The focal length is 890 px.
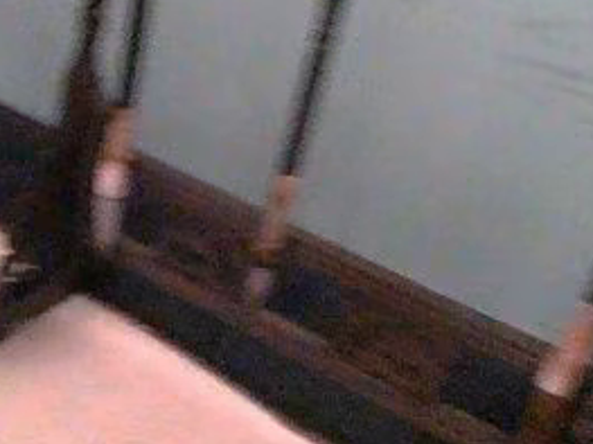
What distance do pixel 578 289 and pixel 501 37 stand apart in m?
0.144

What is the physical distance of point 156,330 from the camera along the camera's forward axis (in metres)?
0.469

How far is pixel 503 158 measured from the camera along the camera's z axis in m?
0.502

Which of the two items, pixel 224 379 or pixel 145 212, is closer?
pixel 145 212

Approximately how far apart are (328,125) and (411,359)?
210mm

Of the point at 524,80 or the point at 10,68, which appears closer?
the point at 524,80

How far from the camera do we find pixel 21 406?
0.399 meters

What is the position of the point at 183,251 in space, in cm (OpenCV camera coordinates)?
(-5.3, 1.4, 40.9)

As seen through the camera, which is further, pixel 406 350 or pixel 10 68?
pixel 10 68

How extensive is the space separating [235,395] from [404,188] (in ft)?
0.560

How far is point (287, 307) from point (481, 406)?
90 mm

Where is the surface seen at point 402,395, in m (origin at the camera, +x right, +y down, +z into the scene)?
(0.043, 0.072, 0.379)

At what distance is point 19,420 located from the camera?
392 millimetres

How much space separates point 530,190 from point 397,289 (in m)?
0.169

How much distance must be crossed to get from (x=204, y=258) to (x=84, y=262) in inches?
4.40

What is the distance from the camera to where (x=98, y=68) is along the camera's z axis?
0.403 meters

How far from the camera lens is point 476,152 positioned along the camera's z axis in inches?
19.95

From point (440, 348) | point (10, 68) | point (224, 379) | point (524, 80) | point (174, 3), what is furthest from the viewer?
point (10, 68)

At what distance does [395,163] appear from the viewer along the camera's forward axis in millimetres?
533

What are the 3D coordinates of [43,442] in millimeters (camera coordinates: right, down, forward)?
(-112, 98, 383)

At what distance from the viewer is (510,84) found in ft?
1.591

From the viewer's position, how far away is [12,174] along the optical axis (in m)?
0.567

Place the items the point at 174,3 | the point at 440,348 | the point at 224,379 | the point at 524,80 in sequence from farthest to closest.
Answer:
1. the point at 174,3
2. the point at 524,80
3. the point at 224,379
4. the point at 440,348
